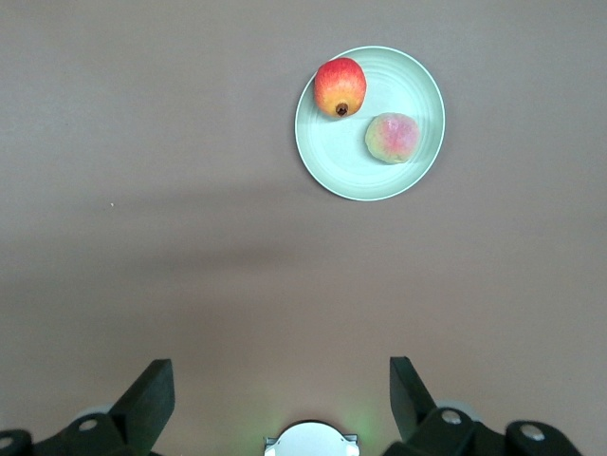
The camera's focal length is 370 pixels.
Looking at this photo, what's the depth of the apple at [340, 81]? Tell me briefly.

48.9 cm, roughly.

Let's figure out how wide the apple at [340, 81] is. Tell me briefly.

Maybe 7.0 cm.

